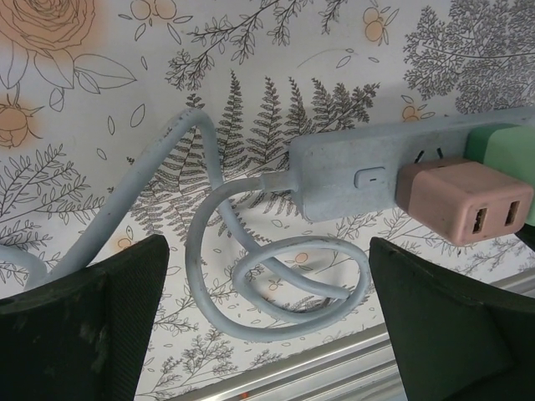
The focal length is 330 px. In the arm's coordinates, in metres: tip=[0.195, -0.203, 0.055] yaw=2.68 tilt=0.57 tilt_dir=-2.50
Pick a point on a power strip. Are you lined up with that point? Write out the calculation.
Power strip: pixel (351, 167)
Going straight down, the gripper lands at: (244, 204)
Error right in the image ≈ 0.051 m
Error up in the image ≈ 0.026 m
Image right, in the arm's axes = (cos(yaw), sin(yaw)) = (cos(2.68), sin(2.68)) = (-0.895, 0.445)
Image up, in the arm's axes = (-sin(yaw), cos(yaw)) = (-0.445, -0.895)
Move = error right × image right + error up × image up = 0.051 × (-0.895, 0.445) + 0.026 × (-0.445, -0.895) = (-0.057, -0.001) m
Target = tip + move = (0.195, -0.203) + (-0.057, -0.001) = (0.138, -0.204) m
Distance to move = √((-0.057)² + (-0.001)²) = 0.057 m
Lined up (within 0.02 m)? 0.057 ≥ 0.02, so no
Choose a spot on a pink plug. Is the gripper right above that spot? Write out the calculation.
Pink plug: pixel (456, 200)
Going straight down, the gripper lands at: (244, 204)
Error right in the image ≈ 0.080 m
Error up in the image ≈ 0.020 m
Image right, in the arm's axes = (cos(yaw), sin(yaw)) = (cos(2.68), sin(2.68)) = (-0.895, 0.445)
Image up, in the arm's axes = (-sin(yaw), cos(yaw)) = (-0.445, -0.895)
Move = error right × image right + error up × image up = 0.080 × (-0.895, 0.445) + 0.020 × (-0.445, -0.895) = (-0.081, 0.018) m
Target = tip + move = (0.195, -0.203) + (-0.081, 0.018) = (0.114, -0.185) m
Distance to move = √((-0.081)² + 0.018²) = 0.083 m
Lined up (within 0.02 m)? 0.083 ≥ 0.02, so no
